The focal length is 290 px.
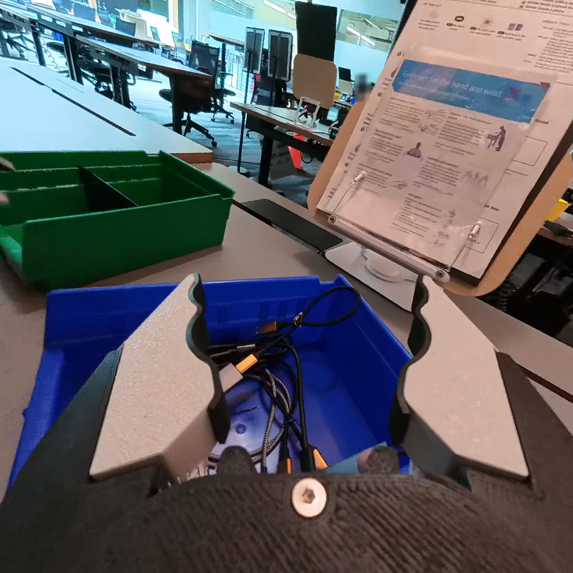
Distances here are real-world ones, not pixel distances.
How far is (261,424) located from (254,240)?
15.21 inches

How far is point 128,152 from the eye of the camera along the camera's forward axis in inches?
21.71

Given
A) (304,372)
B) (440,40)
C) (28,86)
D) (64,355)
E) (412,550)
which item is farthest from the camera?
(28,86)

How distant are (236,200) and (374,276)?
1.312 feet

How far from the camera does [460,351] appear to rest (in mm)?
80

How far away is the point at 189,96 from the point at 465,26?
3702 millimetres

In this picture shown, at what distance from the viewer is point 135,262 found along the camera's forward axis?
1.434 ft

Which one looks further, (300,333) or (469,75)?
(469,75)

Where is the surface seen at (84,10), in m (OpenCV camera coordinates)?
(-2.928, -4.037, 4.668)

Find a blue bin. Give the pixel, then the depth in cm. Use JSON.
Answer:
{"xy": [90, 321], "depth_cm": 26.4}

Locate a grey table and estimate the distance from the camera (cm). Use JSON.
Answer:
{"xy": [299, 262], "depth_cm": 56.0}

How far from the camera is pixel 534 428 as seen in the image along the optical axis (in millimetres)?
59

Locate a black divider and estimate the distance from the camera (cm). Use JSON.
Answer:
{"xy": [101, 193], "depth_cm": 49.4}

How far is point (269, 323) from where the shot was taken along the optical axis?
1.064 feet

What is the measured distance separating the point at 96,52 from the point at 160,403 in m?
4.54

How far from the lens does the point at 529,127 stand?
378 mm

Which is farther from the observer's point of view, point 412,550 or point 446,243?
point 446,243

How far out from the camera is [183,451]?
0.214 feet

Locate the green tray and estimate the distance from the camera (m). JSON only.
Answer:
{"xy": [121, 237], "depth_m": 0.396}

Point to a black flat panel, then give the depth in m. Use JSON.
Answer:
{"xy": [292, 226], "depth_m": 0.685}

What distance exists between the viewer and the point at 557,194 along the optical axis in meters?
0.36

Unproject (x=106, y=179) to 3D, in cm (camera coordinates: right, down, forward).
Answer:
(-31.0, -18.5, 54.3)
